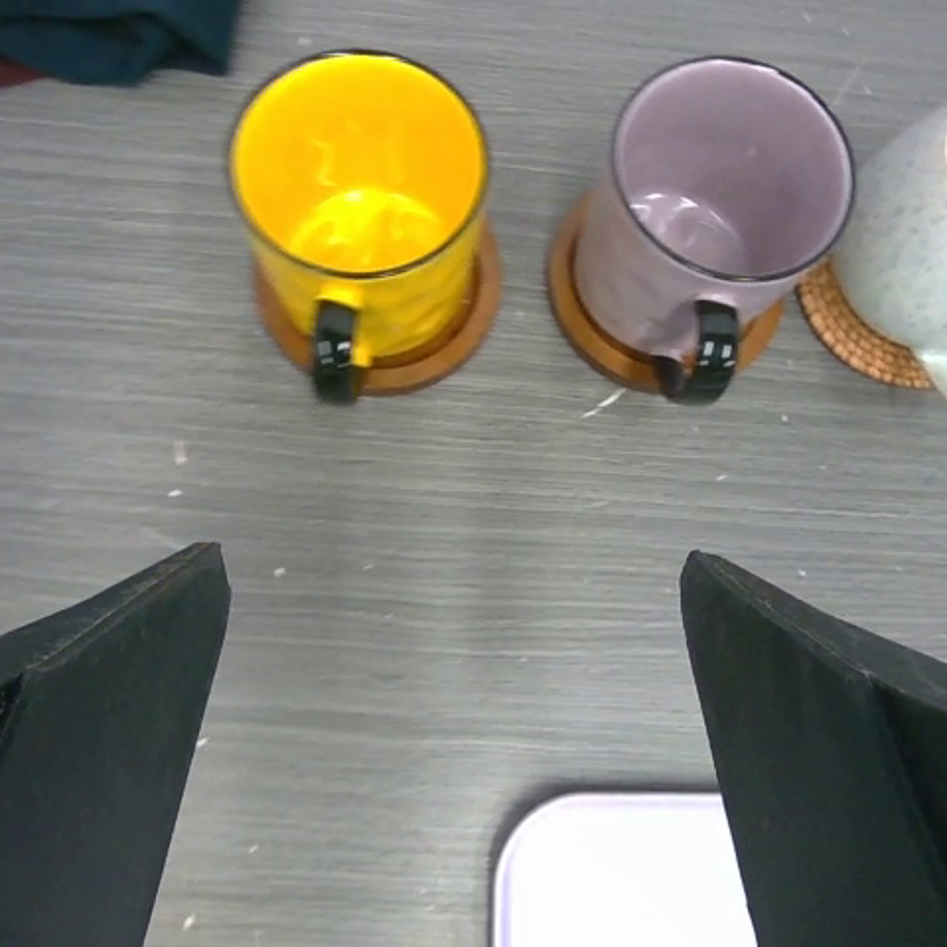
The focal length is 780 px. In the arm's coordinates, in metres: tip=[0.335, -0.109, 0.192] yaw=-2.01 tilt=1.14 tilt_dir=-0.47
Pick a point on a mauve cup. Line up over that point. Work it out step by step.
Mauve cup: pixel (725, 196)
Where the gripper would land: (417, 626)
Gap right in the image: about 0.130 m
Gap up in the image: about 0.188 m
Image right, in the arm's axes = (cos(yaw), sin(yaw)) = (cos(-2.01), sin(-2.01)) = (-0.425, -0.905)
Image up, in the arm's axes = (-sin(yaw), cos(yaw)) = (0.905, -0.425)
Move = gap right * image right + gap up * image up = 0.130 * (-0.425, -0.905) + 0.188 * (0.905, -0.425) = (0.115, -0.198) m
Goal = tip + move = (0.335, -0.109) + (0.115, -0.198) = (0.450, -0.307) m
Distance to move = sqrt(0.115^2 + (-0.198)^2) = 0.229 m
Lined up before moving (within 0.02 m)? 0.229 >= 0.02, so no
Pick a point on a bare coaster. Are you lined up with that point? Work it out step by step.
Bare coaster: pixel (413, 369)
Where the gripper would land: (417, 626)
Gap right in the image: about -0.005 m
Gap up in the image: about 0.107 m
Image right, in the arm's axes = (cos(yaw), sin(yaw)) = (cos(-2.01), sin(-2.01)) = (-0.425, -0.905)
Image up, in the arm's axes = (-sin(yaw), cos(yaw)) = (0.905, -0.425)
Move = gap right * image right + gap up * image up = -0.005 * (-0.425, -0.905) + 0.107 * (0.905, -0.425) = (0.099, -0.041) m
Goal = tip + move = (0.335, -0.109) + (0.099, -0.041) = (0.434, -0.150) m
Distance to move = sqrt(0.099^2 + (-0.041)^2) = 0.107 m
Lined up (within 0.02 m)? 0.107 >= 0.02, so no
